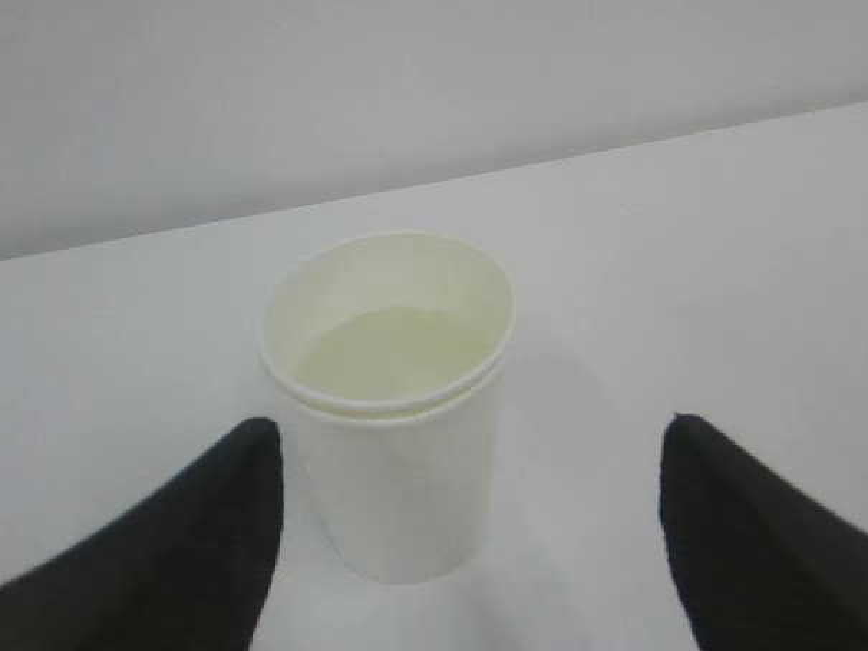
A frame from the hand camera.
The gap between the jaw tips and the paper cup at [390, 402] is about 0.042 m.
